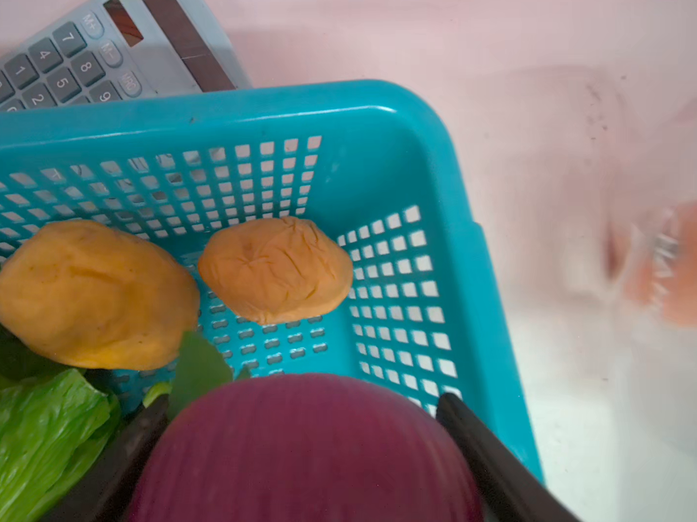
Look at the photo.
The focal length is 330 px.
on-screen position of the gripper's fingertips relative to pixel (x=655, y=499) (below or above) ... above
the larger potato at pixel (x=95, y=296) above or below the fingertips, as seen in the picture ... above
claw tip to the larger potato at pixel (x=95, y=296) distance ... 10.4 cm
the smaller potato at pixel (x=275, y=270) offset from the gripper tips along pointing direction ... 7.6 cm
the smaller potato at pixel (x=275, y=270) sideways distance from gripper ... left 1.2 cm
